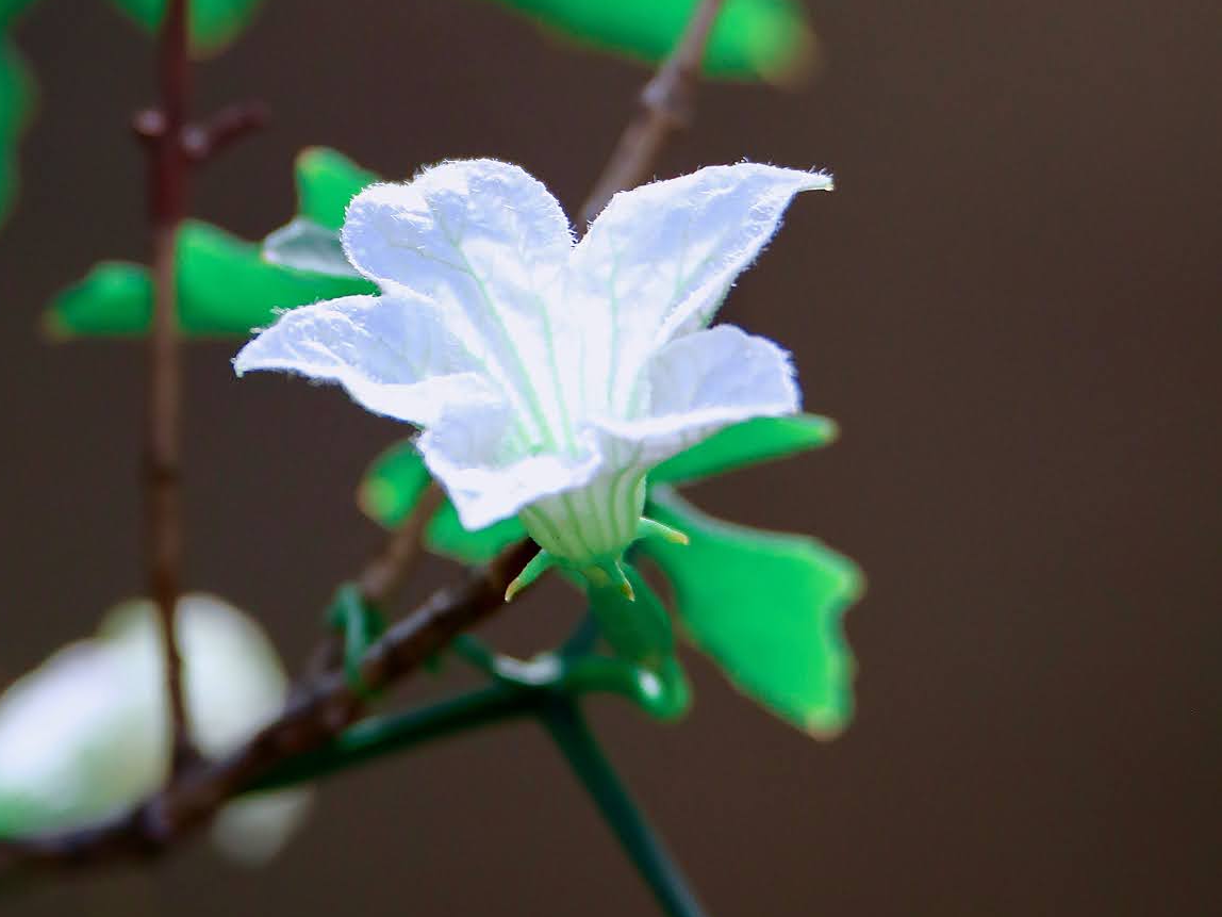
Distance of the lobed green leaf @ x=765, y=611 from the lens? 254 mm
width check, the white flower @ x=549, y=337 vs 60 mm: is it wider no
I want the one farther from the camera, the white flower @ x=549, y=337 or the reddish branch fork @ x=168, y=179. the reddish branch fork
